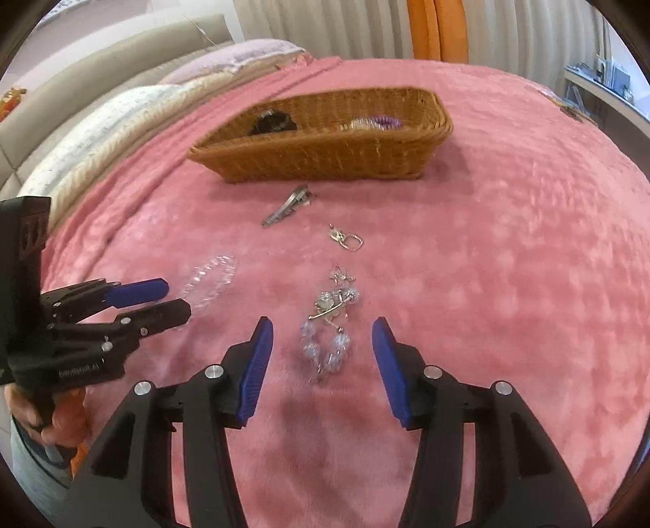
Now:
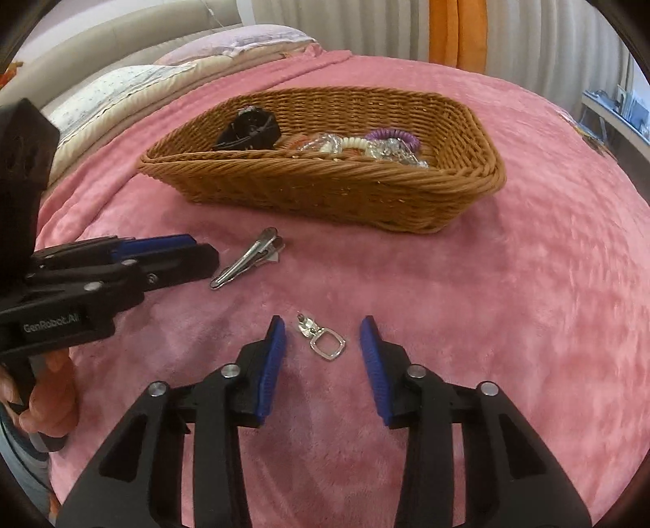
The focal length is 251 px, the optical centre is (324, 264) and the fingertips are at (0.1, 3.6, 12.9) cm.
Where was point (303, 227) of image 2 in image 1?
[324, 185]
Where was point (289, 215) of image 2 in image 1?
[313, 180]
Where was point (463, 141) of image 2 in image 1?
[428, 114]
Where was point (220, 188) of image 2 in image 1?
[258, 166]
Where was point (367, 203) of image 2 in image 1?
[365, 159]
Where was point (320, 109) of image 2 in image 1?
[323, 108]
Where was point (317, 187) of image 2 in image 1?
[331, 153]
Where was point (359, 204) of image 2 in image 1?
[361, 161]
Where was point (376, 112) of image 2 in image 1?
[366, 106]
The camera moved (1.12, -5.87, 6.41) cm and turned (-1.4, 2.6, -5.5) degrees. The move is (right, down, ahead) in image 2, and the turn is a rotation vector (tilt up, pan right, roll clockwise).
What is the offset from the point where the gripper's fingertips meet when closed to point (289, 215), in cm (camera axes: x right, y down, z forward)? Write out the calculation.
Same point in image 1: (313, 180)
Lens distortion: too large to triangulate
Depth by eye ~ 18.1 cm
Right of the camera = (x - centre x) * depth / focal length = (289 - 324) * 18.1 / 251 = -2.5 cm
Down from the camera = (y - centre y) * depth / focal length = (215 - 264) * 18.1 / 251 = -3.5 cm
From the fingertips = (right, down, depth) - fingertips = (-2.5, -3.5, 18.1) - (0.1, 3.6, 12.9) = (-2.6, -7.1, 5.2) cm
Between the fingers? no
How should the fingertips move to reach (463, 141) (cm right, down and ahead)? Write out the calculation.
Same point in image 1: (428, 114)
Lens distortion: too large to triangulate
Depth by eye ~ 15.4 cm
Right of the camera ~ 10.7 cm
Down from the camera ~ -9.5 cm
From the fingertips = (right, down, depth) - fingertips = (10.7, -9.5, 15.4) - (0.1, 3.6, 12.9) = (10.6, -13.1, 2.5) cm
Between the fingers? no
